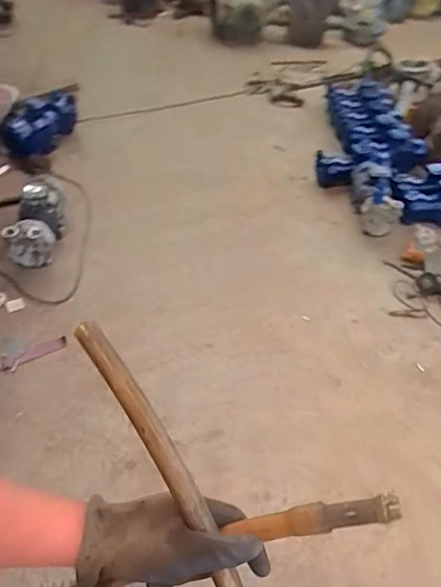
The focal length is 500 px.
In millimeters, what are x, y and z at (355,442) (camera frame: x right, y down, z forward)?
(551, 614, 1941)

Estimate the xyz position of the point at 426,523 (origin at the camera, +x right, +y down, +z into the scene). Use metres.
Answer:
(0.755, 0.846, 1.688)

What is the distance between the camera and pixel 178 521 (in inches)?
16.11

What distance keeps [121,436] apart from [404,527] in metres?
1.115

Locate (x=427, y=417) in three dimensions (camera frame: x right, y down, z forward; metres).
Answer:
(0.894, 0.544, 2.064)

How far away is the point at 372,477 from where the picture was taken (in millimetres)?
1806

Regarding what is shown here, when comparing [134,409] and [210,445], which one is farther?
[210,445]

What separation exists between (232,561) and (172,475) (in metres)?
0.089

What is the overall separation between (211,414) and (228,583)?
1.605 metres

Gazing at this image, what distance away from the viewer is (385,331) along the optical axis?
8.033ft

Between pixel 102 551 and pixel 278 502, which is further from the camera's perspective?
pixel 278 502

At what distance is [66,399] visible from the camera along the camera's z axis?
2.059m

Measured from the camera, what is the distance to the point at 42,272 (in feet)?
8.662

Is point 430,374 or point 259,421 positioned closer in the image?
point 259,421

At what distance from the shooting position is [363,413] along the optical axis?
2.065 metres

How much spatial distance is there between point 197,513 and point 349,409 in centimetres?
177.9

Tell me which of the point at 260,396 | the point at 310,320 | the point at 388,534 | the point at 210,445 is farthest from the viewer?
the point at 310,320

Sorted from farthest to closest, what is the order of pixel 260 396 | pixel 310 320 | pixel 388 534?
pixel 310 320, pixel 260 396, pixel 388 534

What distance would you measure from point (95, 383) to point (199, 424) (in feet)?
1.654

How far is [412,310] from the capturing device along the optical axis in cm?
257.4

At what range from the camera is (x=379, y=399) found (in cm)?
212.0

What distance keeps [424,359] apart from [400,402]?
0.969 ft

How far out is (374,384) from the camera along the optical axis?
2.179 m
